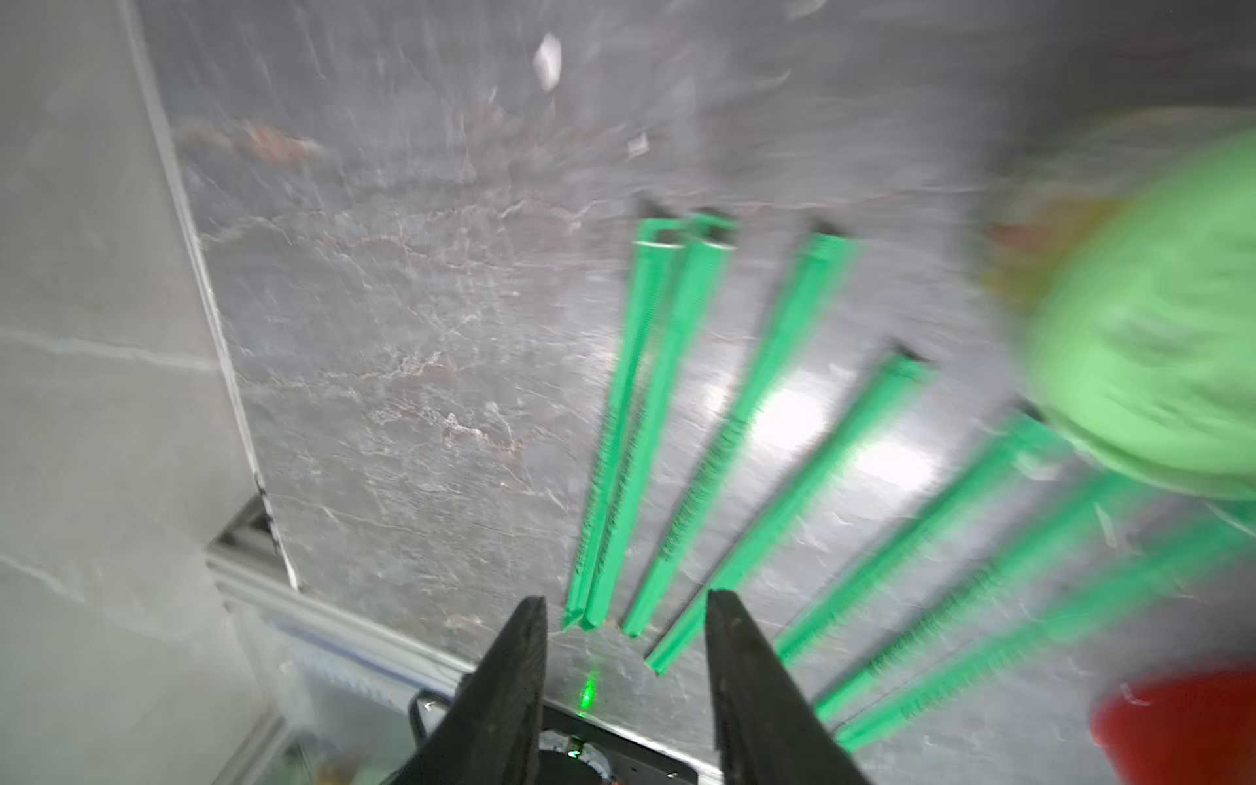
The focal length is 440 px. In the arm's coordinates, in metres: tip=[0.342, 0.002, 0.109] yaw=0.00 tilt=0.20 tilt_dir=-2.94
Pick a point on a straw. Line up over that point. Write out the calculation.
Straw: at (900, 377)
Where the gripper would land: (671, 393)
Gap right in the image ≈ 0.077 m
Gap up in the image ≈ 0.017 m
Image right, in the arm's axes = (cos(yaw), sin(yaw)) = (cos(0.00), sin(0.00)) = (1.000, 0.000)
Image up, in the arm's axes = (-sin(yaw), cos(yaw)) = (0.000, 1.000)
Move = gap right × image right + gap up × image up = 0.077 × (1.000, 0.000) + 0.017 × (0.000, 1.000) = (0.077, 0.017) m
Goal = tip + move = (0.342, 0.002) + (0.077, 0.017) = (0.419, 0.019) m
Distance to move = √(0.077² + 0.017²) = 0.079 m
Lined up before moving (within 0.02 m)? 0.079 ≥ 0.02, so no
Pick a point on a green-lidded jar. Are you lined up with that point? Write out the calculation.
Green-lidded jar: at (1118, 227)
Where the gripper would land: (671, 393)
Gap right in the image ≈ 0.083 m
Gap up in the image ≈ 0.073 m
Image right, in the arm's axes = (cos(yaw), sin(yaw)) = (cos(0.00), sin(0.00)) = (1.000, 0.000)
Image up, in the arm's axes = (-sin(yaw), cos(yaw)) = (0.000, 1.000)
Move = gap right × image right + gap up × image up = 0.083 × (1.000, 0.000) + 0.073 × (0.000, 1.000) = (0.083, 0.073) m
Goal = tip + move = (0.342, 0.002) + (0.083, 0.073) = (0.425, 0.075) m
Distance to move = √(0.083² + 0.073²) = 0.111 m
Lined up (within 0.02 m)? 0.111 ≥ 0.02, so no
